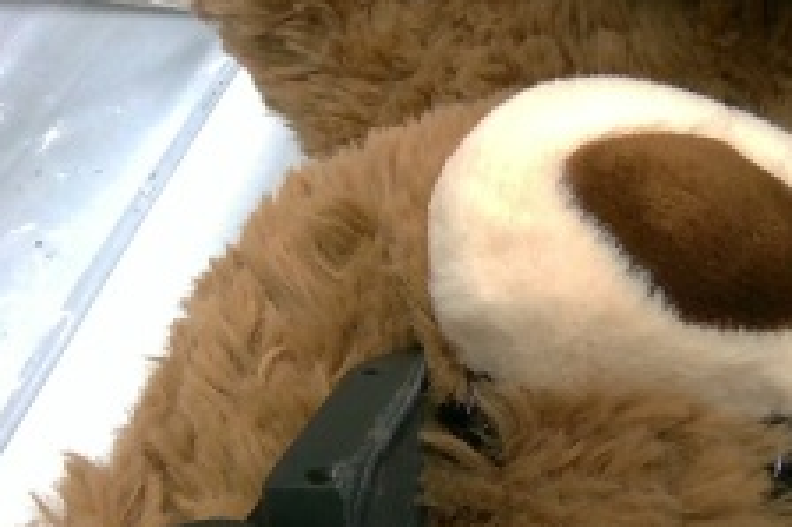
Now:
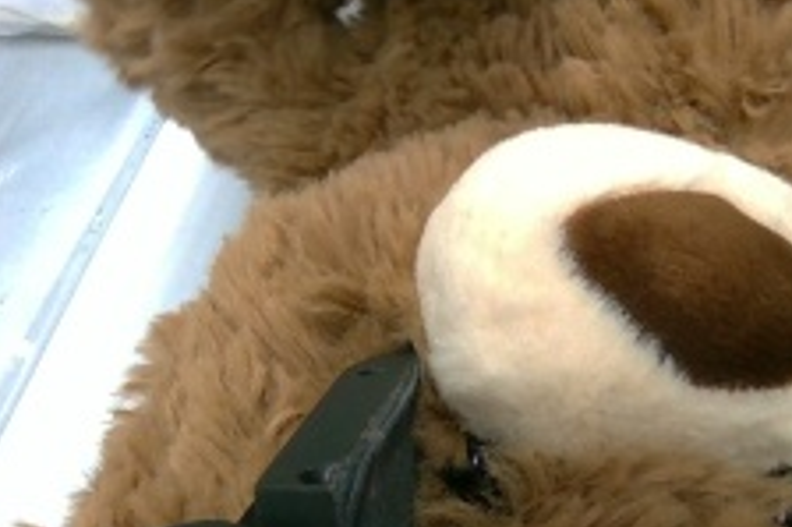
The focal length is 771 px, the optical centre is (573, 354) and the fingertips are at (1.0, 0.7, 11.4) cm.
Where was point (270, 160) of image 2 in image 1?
[324, 125]
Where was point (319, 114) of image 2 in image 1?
[378, 88]
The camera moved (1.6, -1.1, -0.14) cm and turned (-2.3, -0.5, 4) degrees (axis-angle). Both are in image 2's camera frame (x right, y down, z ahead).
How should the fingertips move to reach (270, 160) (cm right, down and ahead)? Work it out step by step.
Same point in image 1: (324, 125)
Lens distortion: small
Without the rotation = (324, 125) rotated by (2.3, 0.5, -4) degrees = (312, 110)
Disparity in y = 110 - 160 = -50 px
Pixels from centre = 110 - 354 = -244 px
Depth = (focal length * move down - pixels from centre * move ahead) / disparity = (771 * (-1.1) - (-244) * (-0.14)) / (-50) = (-848.1 - 34.16) / (-50) = -882.26 / (-50) = 17.6 cm
Right of the camera = (x - centre x) * depth / focal length = (270 - 573) * 17.6 / 771 = -6.9 cm
Down from the camera = (y - centre y) * depth / focal length = (160 - 354) * 17.6 / 771 = -4.4 cm
From the fingertips = (right, down, depth) - fingertips = (-6.9, -4.4, 17.6) - (1.0, 0.7, 11.4) = (-7.9, -5.1, 6.2) cm
Between the fingers? no
